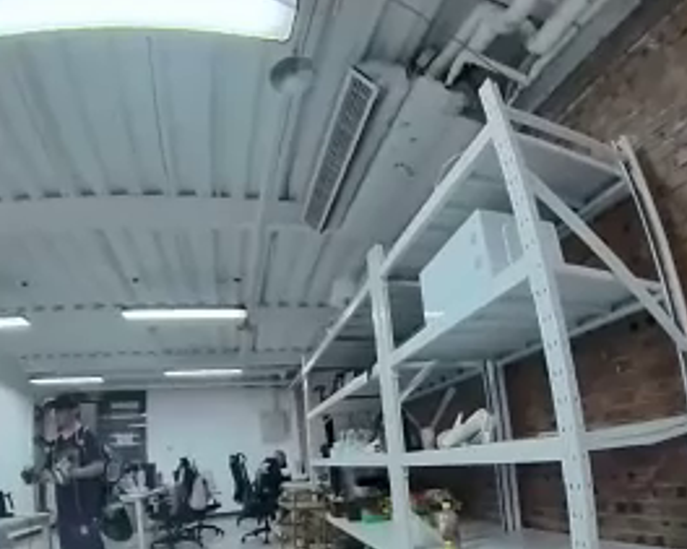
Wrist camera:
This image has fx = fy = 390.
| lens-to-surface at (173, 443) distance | 4.93 metres |
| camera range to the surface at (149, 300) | 4.29 metres |
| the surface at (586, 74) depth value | 1.50 metres |
